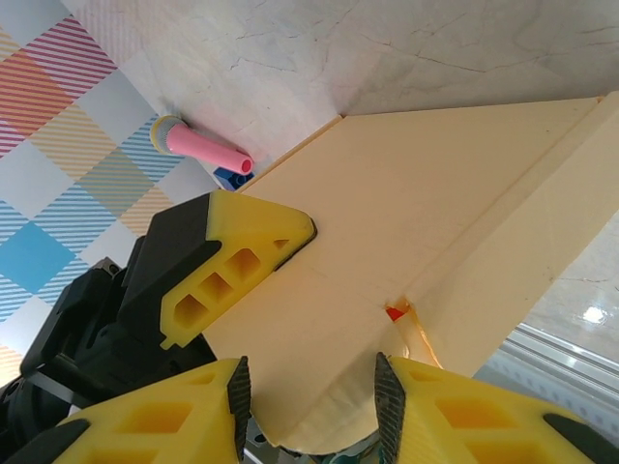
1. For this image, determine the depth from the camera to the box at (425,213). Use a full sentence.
The camera sees the box at (425,213) at a depth of 0.124 m.
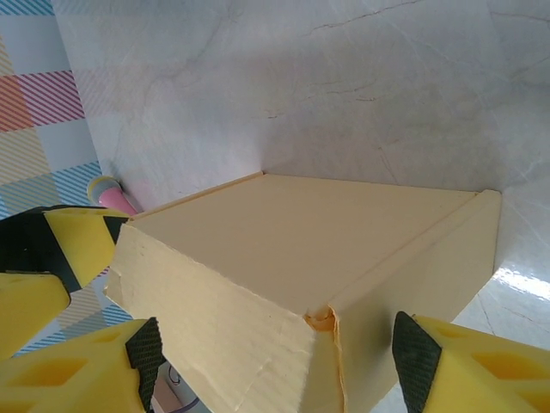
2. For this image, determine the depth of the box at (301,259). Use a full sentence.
The camera sees the box at (301,259) at a depth of 0.111 m.
